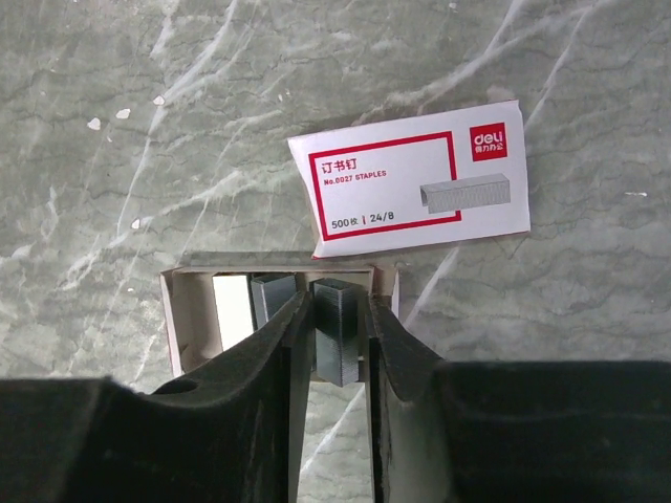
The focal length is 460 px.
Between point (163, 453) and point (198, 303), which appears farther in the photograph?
point (198, 303)

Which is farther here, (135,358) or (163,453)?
(135,358)

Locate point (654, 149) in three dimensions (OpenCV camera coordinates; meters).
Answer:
(0.099, -0.032, 0.135)

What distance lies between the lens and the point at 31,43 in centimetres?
15.0

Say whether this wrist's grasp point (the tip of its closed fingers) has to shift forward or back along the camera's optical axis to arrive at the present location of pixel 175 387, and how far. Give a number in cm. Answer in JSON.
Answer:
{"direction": "back", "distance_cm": 7.1}

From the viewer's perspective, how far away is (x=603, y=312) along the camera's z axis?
0.487ft

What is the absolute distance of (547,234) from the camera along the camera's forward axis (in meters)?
0.144

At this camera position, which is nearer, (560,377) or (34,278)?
(560,377)

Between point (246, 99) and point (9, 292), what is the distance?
11.6cm

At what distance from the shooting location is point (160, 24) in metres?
0.144

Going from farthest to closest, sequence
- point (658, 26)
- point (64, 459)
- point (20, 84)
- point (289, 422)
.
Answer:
point (20, 84) > point (658, 26) > point (289, 422) > point (64, 459)

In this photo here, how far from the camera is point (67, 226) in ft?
0.539

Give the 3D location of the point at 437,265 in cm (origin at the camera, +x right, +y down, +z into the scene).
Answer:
(3.4, 0.5, 15.1)

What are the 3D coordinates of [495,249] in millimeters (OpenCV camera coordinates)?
(53, -1, 148)

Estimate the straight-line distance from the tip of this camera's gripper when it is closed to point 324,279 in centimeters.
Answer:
1.2

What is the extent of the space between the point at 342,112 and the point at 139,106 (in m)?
0.067

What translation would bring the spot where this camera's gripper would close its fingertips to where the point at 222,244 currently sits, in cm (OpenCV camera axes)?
(-4.0, -2.0, 0.9)

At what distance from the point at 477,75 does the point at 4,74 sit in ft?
0.505

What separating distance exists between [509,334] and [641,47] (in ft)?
0.319

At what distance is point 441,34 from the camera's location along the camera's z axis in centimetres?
13.5

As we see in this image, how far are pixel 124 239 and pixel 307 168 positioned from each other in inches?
2.90

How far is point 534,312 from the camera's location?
0.496 ft

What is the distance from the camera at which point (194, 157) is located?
0.501ft

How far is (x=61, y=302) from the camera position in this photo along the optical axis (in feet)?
0.563

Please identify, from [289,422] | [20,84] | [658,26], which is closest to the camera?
[289,422]

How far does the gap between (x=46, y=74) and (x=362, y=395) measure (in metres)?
0.153

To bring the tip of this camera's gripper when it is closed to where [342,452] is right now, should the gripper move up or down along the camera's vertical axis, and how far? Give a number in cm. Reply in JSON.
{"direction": "down", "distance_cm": 5.8}
